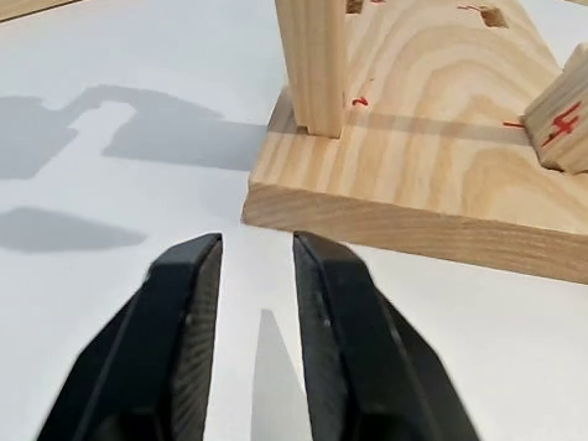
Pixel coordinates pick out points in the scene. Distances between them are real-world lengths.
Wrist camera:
- Euclidean the spot at (x=336, y=99)–the spot at (x=280, y=165): 3.3 cm
- the spot at (x=336, y=99) depth from viewpoint: 15.0 cm
- nearer of the spot at (x=394, y=26) and the spot at (x=280, y=165): The spot at (x=280, y=165)
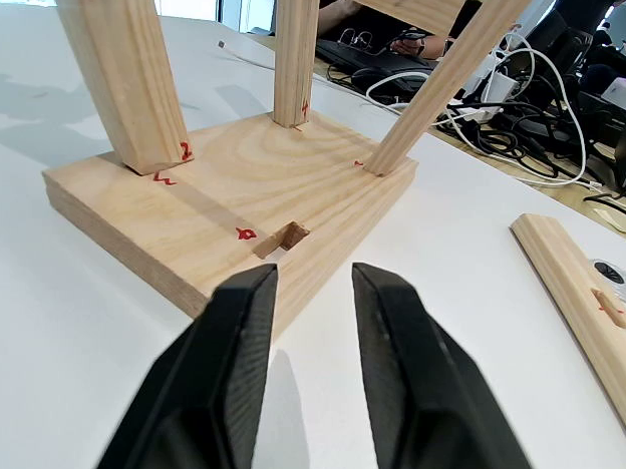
- Euclidean the spot at (x=134, y=26)–the spot at (x=44, y=404): 15.8 cm
- the spot at (x=44, y=404) depth from viewpoint: 10.3 cm
- nearer of the spot at (x=134, y=26) and the spot at (x=553, y=267): The spot at (x=134, y=26)
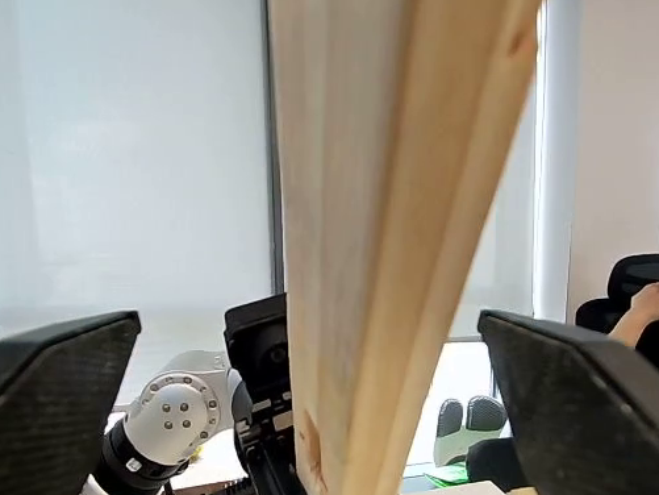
- Euclidean the spot at (x=229, y=387)–the spot at (x=272, y=435): 7.4 cm
- the spot at (x=229, y=387) depth from viewpoint: 28.0 cm
- nearer of the spot at (x=425, y=325) and the spot at (x=272, y=435): The spot at (x=425, y=325)
